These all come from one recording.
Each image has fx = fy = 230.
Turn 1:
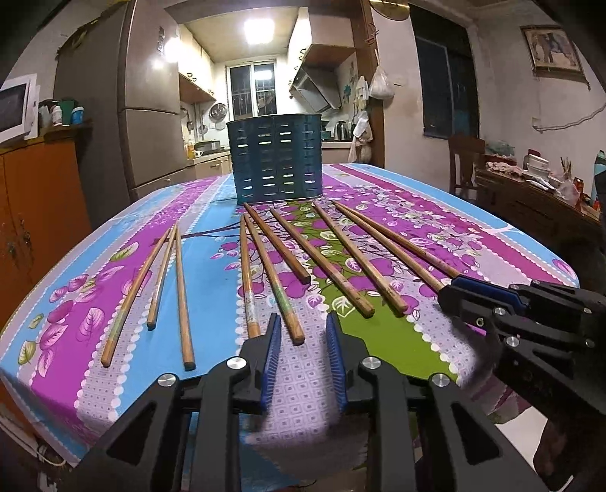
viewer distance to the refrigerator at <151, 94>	0.717 meters.
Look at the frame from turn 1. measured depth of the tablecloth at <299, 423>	0.081 meters.
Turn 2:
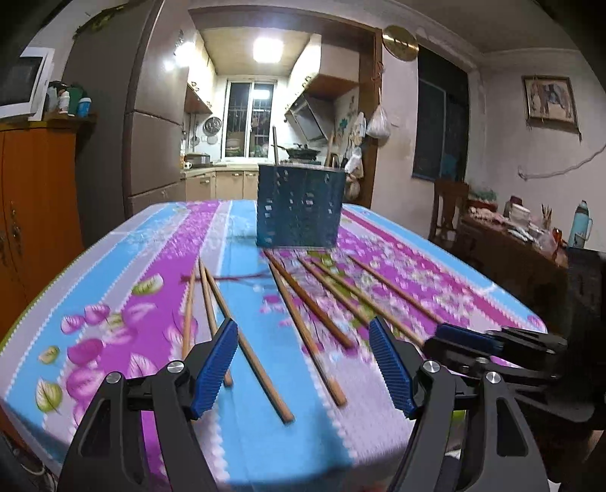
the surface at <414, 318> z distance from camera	0.240 meters.
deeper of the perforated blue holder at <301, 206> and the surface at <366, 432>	The perforated blue holder at <301, 206>.
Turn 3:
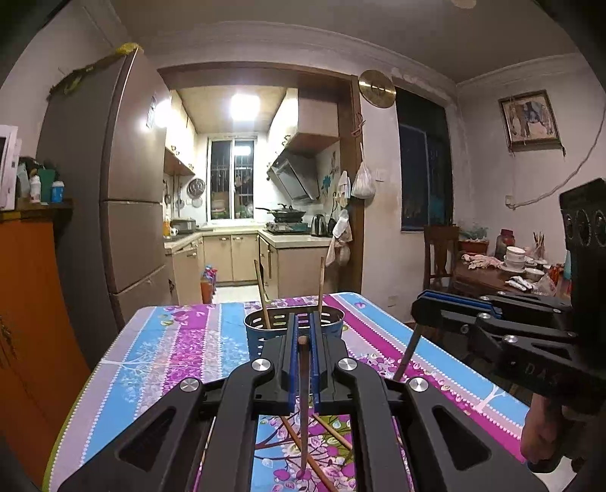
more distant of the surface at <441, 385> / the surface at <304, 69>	The surface at <304, 69>.
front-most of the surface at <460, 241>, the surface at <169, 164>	The surface at <460, 241>.
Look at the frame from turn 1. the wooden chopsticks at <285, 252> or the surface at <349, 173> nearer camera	The wooden chopsticks at <285, 252>.
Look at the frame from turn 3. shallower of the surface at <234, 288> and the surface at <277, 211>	The surface at <277, 211>.
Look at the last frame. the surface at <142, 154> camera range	0.813 meters.
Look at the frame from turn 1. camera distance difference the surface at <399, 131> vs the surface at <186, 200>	0.925 meters.
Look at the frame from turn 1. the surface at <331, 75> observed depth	1.856 meters.
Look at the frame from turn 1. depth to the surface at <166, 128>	0.917 meters.
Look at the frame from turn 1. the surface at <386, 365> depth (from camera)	0.073 meters.
